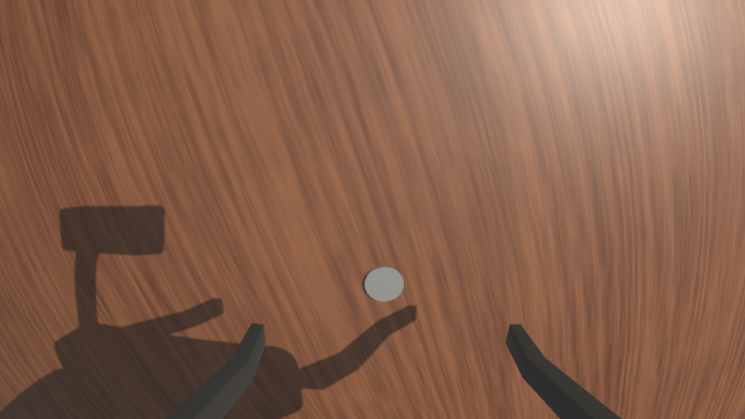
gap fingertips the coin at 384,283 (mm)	50
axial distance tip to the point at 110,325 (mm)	54
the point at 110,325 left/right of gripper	left
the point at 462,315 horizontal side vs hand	right
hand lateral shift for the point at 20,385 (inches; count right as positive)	-13.9
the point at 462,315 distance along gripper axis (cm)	5.1
